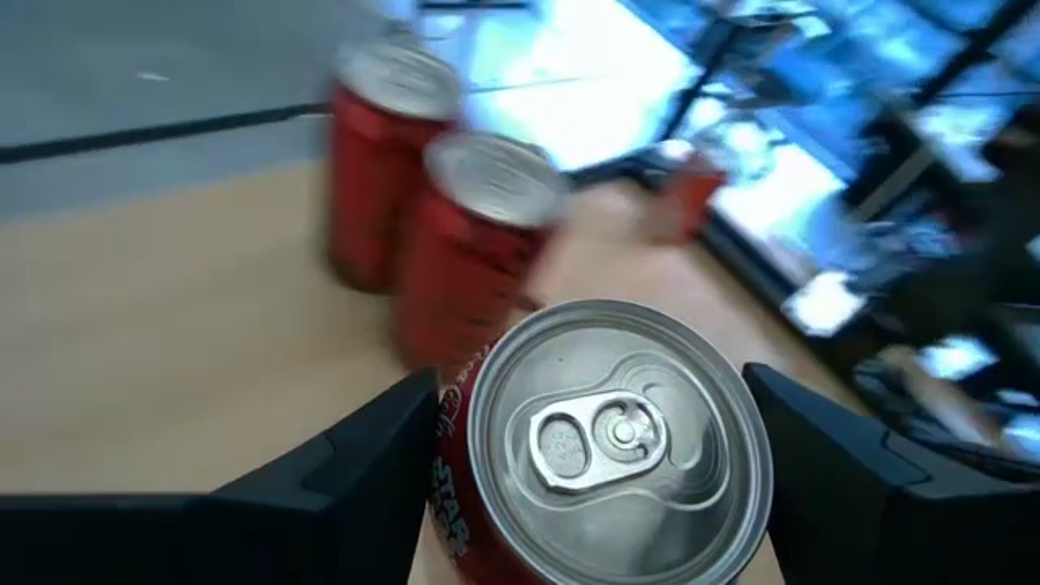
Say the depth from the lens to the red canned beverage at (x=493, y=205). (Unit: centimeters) 20.2
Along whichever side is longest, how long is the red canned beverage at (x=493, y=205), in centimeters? 11.6
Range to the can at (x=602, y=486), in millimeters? 83
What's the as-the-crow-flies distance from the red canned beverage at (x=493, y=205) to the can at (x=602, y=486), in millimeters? 138
